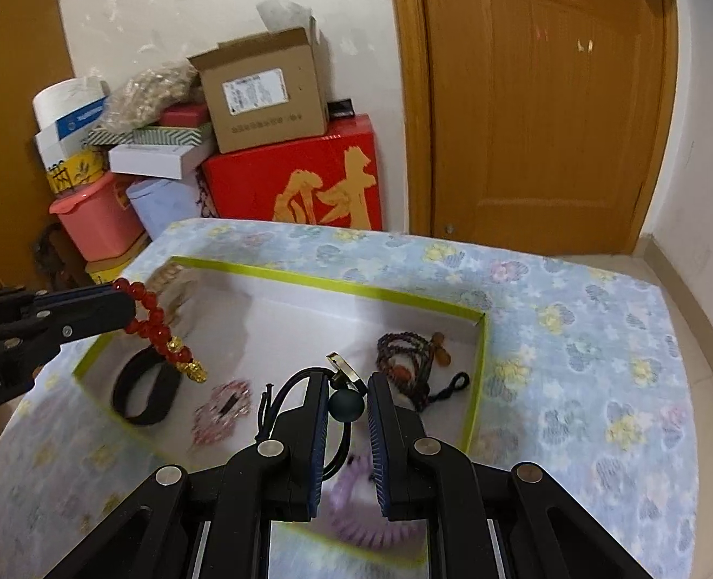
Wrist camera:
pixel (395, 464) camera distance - 7 cm
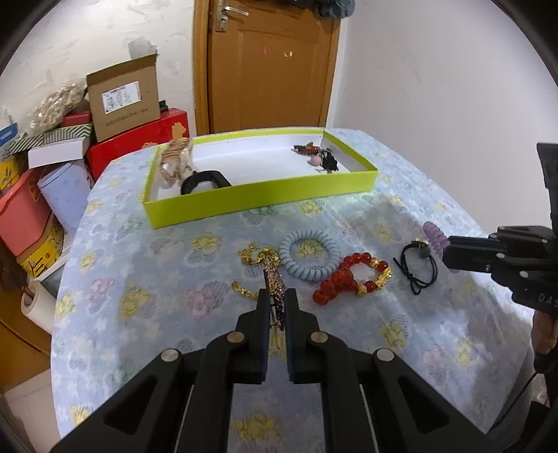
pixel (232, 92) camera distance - 78 cm
